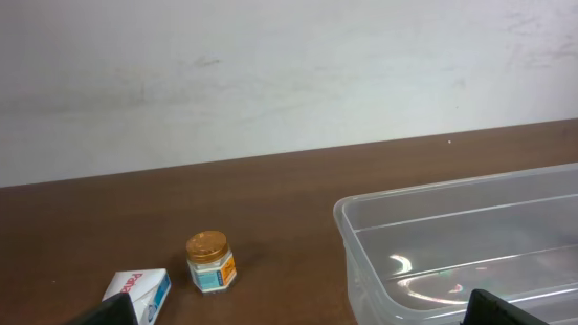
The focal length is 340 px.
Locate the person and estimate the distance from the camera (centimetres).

No person in view, so I can't say.

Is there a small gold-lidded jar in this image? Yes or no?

yes

